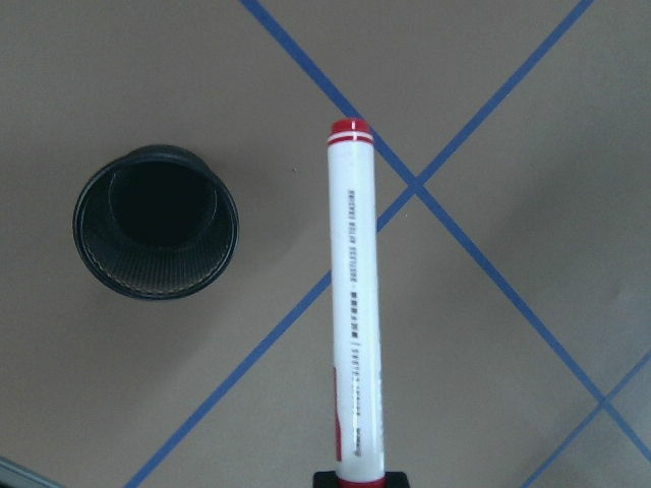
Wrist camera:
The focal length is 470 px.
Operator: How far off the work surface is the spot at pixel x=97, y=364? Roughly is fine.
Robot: 0 in
